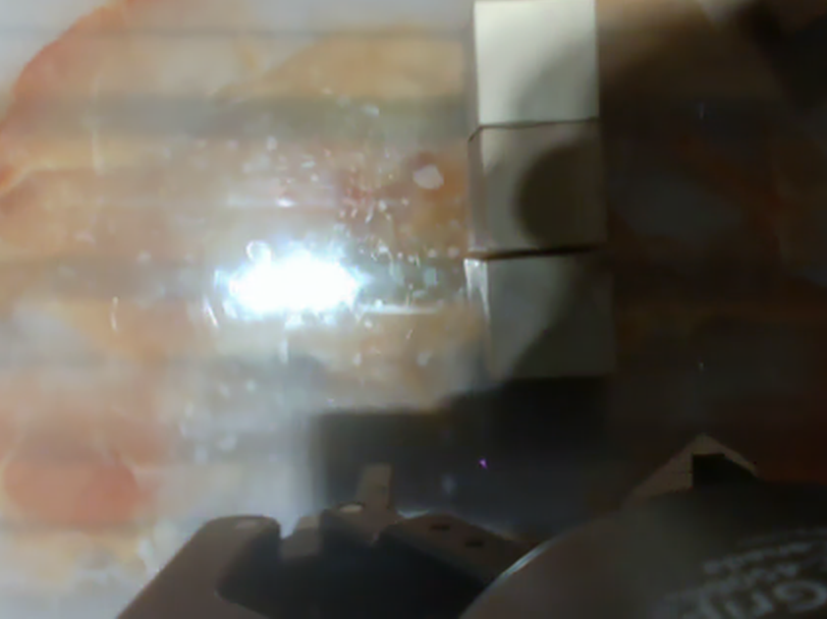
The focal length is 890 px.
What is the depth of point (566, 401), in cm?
24.4
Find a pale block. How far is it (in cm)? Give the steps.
Pixel: (547, 293)
Edge pixels: (489, 321), (610, 313)
Apparent size = √((610 - 489)² + (321 - 313)²) = 121 px
Real size ≈ 2.9 cm
Depth = focal length · real size / apparent size = 890 · 2.9 / 121 = 21.3 cm
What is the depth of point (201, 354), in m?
0.244
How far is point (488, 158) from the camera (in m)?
0.213
